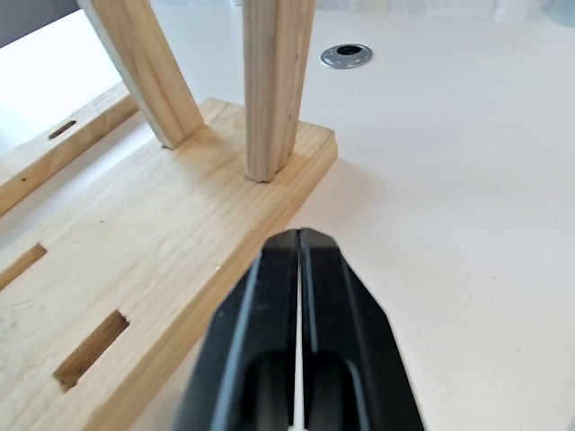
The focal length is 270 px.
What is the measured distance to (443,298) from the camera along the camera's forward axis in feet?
0.45

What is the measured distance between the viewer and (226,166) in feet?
0.62

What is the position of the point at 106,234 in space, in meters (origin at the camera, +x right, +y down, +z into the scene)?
(-0.111, 0.004, 0.163)

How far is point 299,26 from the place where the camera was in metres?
0.13

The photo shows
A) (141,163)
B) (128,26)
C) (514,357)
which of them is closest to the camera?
(514,357)

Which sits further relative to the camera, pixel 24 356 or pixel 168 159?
pixel 168 159

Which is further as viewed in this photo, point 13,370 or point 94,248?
point 94,248

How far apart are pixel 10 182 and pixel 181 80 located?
16.9 centimetres

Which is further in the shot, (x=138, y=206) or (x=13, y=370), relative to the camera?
(x=138, y=206)

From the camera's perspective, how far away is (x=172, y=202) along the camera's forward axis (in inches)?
6.84

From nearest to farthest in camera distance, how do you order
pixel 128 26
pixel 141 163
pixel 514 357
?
pixel 514 357, pixel 128 26, pixel 141 163

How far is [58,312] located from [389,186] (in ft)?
0.67

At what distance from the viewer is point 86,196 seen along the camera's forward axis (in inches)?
7.30

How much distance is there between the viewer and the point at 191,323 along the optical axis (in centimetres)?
13.6

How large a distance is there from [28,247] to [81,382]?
10.1cm

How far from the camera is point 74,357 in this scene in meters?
0.12

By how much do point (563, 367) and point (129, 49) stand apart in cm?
27.3

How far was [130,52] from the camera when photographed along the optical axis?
0.532ft

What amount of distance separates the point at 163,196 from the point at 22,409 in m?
0.12

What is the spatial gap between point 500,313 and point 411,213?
0.227 ft

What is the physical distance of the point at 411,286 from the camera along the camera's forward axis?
0.14 m

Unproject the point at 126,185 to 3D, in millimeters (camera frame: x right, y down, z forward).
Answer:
(-114, -29, 188)

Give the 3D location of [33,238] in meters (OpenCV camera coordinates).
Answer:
(-0.159, 0.006, 0.168)
